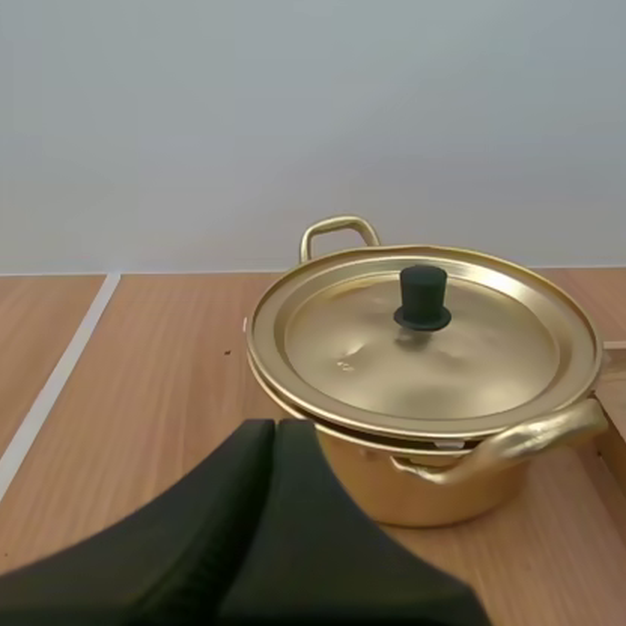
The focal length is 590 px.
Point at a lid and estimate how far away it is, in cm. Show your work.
Position in the image: (419, 342)
Edge pixels: (249, 342), (599, 342)
Span in the image = 599 - 249 = 350 px
Real span ~ 16.7 cm
Depth = focal length * real span / span in the image = 590 * 16.7 / 350 = 28.2 cm
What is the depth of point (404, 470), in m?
0.231
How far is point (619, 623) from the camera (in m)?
0.234
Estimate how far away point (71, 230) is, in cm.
47.1
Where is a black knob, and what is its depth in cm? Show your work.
Position in the image: (423, 312)
Edge pixels: (422, 265), (422, 330)
Span in the image = 330 - 265 = 65 px
Real span ~ 3.1 cm
Depth = focal length * real span / span in the image = 590 * 3.1 / 65 = 28.1 cm
